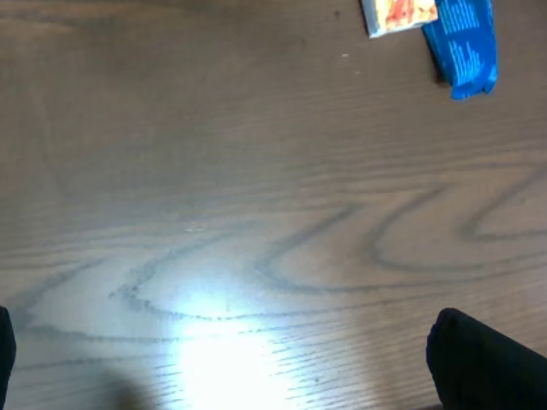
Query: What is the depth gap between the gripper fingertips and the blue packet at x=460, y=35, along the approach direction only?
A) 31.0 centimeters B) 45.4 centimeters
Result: A)
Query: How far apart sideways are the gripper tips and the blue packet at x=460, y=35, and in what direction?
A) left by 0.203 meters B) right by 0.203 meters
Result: B)
